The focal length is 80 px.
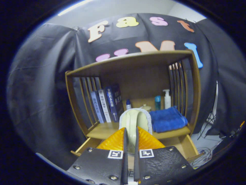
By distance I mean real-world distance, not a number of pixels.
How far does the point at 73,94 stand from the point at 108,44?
0.620 meters

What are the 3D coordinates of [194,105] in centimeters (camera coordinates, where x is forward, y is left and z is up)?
(24.3, -28.0, -5.4)

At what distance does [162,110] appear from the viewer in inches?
17.24

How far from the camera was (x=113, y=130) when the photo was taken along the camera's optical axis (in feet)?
1.389

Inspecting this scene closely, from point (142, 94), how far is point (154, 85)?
0.115 meters

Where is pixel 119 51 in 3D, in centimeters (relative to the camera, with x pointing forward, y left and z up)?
(66.5, 4.4, 41.6)

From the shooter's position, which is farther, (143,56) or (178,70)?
(178,70)

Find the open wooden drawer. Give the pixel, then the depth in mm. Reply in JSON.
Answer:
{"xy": [85, 146], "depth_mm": 327}

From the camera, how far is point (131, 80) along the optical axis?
2.044 ft

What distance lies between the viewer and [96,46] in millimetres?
706

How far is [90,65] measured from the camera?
308 millimetres

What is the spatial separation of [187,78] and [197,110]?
0.481 metres

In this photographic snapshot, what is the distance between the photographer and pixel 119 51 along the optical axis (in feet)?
2.178

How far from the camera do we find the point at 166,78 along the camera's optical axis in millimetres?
555

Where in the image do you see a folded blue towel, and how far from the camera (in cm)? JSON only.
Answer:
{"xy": [168, 119], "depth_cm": 33.9}

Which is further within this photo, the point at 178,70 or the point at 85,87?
the point at 85,87

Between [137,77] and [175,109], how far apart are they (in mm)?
366

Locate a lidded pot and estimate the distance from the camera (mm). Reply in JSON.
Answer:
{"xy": [146, 107], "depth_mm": 534}

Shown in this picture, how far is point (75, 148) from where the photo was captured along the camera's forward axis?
55.5 cm

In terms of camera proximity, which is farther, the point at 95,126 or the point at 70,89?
the point at 95,126
